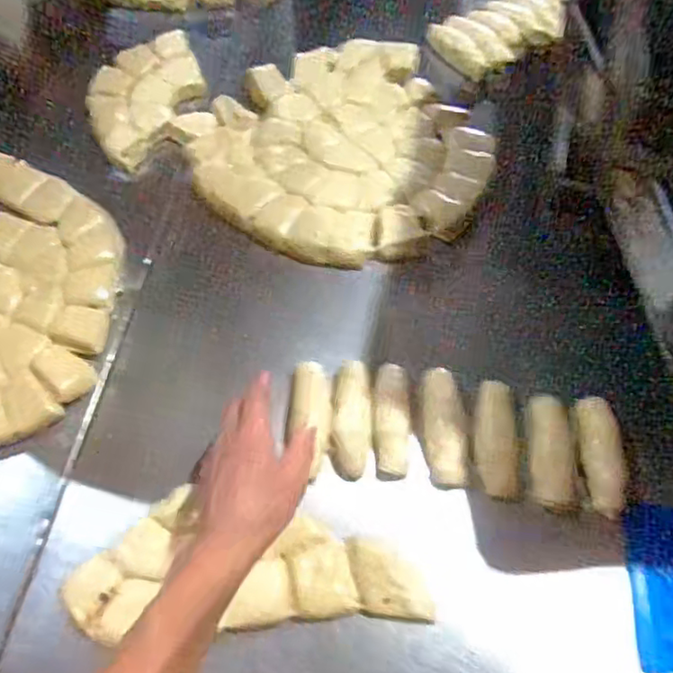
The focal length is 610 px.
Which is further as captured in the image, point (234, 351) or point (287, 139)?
point (287, 139)

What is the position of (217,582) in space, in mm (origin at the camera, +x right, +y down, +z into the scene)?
(-72, 149, 366)

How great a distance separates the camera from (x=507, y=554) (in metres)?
0.51

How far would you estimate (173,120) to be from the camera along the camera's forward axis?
736 mm

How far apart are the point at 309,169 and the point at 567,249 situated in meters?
0.29

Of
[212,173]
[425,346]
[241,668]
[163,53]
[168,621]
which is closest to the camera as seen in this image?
[168,621]

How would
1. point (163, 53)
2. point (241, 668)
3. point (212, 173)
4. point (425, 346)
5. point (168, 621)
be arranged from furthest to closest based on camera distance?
point (163, 53) → point (212, 173) → point (425, 346) → point (241, 668) → point (168, 621)

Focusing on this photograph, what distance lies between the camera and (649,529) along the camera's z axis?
1.661 ft

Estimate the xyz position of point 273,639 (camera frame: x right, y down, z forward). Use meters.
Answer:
(-0.051, 0.243, 0.486)

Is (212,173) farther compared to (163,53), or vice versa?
(163,53)

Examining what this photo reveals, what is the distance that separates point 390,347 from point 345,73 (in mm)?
376

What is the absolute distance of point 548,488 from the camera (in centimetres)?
52.3

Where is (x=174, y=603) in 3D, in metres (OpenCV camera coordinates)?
(-0.094, 0.156, 0.353)

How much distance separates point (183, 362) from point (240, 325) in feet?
0.23

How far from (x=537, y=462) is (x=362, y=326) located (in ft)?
0.69

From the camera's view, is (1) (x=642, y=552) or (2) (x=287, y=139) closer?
(1) (x=642, y=552)

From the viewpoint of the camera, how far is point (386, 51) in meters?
0.78

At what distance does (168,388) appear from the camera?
24.67 inches

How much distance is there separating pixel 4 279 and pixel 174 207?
192 millimetres

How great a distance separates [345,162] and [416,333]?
8.58 inches

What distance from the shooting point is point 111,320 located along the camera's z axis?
63.0 centimetres

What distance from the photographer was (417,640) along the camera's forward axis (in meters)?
0.49

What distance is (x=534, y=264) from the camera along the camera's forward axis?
558 millimetres
